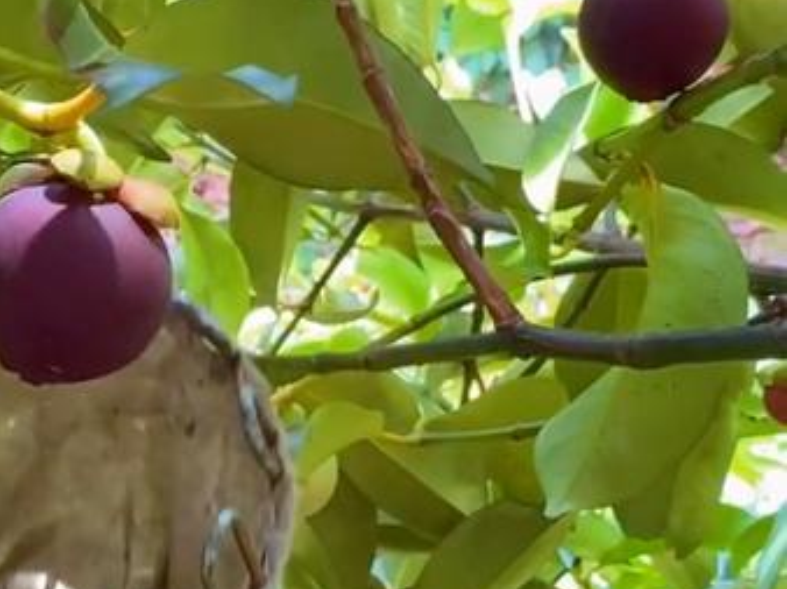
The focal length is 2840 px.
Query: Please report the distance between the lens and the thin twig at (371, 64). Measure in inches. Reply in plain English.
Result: The z-distance from the camera to the thin twig at (371, 64) is 33.6 in.
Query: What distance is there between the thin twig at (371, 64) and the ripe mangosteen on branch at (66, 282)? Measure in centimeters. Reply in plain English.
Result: The estimated distance from the ripe mangosteen on branch at (66, 282) to the thin twig at (371, 64) is 11.2 cm.
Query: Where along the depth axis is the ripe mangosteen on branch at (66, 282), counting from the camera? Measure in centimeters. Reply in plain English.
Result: The distance from the camera to the ripe mangosteen on branch at (66, 282) is 84.6 cm.
